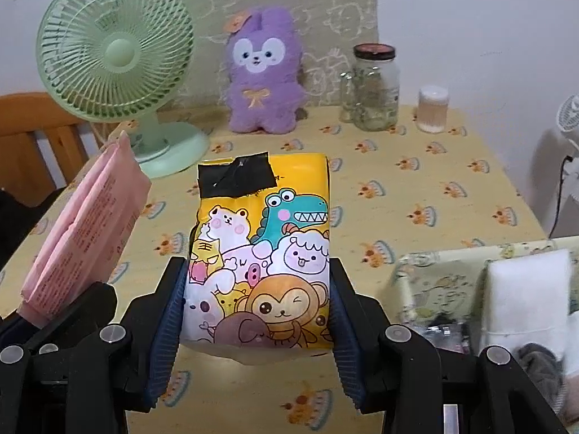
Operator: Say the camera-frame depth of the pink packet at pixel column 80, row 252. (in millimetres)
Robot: Looks like 121 mm.
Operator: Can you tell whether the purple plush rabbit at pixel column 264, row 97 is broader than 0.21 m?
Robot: no
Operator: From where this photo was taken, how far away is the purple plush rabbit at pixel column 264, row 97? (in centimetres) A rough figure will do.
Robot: I'd say 57 cm.
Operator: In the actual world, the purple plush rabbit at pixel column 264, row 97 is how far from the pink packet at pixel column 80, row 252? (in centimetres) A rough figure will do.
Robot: Close to 49 cm.
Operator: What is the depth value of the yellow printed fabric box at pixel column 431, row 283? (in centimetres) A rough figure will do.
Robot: I'd say 22 cm.
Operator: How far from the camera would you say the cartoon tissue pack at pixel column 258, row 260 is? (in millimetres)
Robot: Roughly 109 mm.
